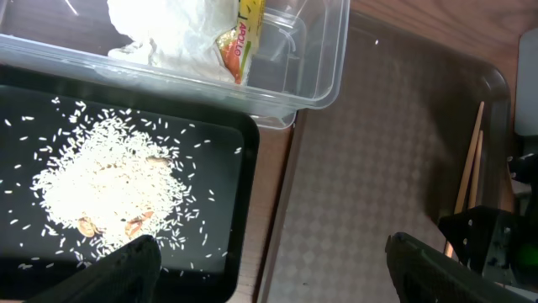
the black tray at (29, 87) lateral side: Left
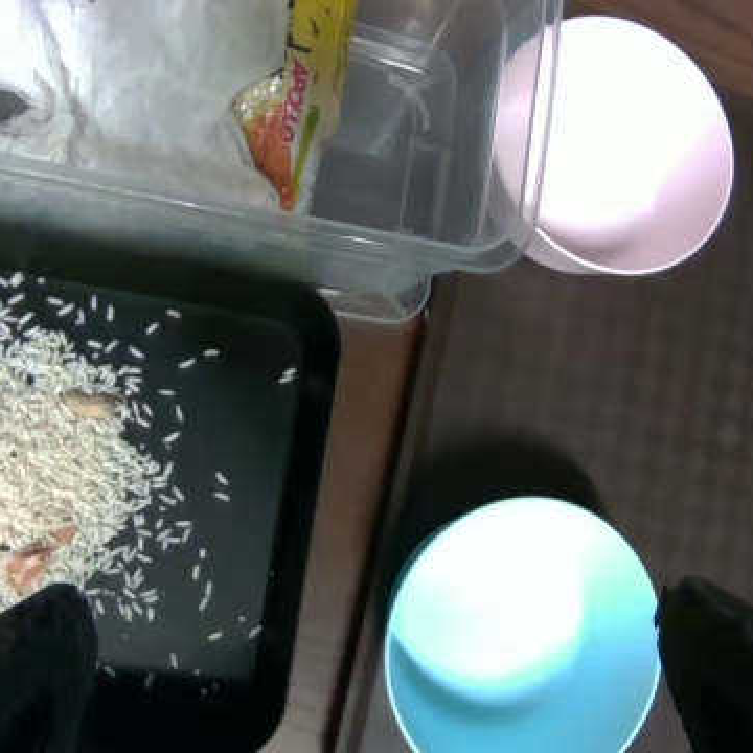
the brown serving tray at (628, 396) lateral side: Right
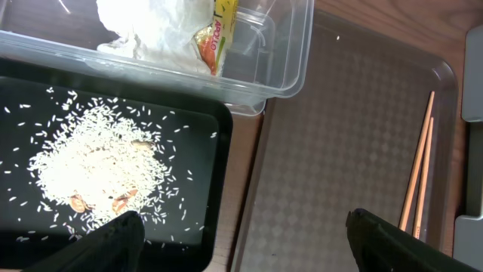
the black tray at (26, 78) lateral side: Left
